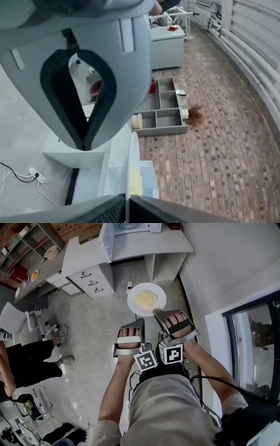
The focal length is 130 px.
The camera sees pixel (229, 157) at a depth of 108.9 centimetres.
The segment joining pixel (75, 193) and pixel (50, 29) has a length of 142.8 centimetres.
Given pixel (66, 15) and pixel (177, 145), the farther one from the lens is pixel (177, 145).
The nearer to the camera, of pixel (214, 136) and pixel (75, 193), is pixel (75, 193).
Pixel (97, 42) lies at roughly 7.2 centimetres from the camera.
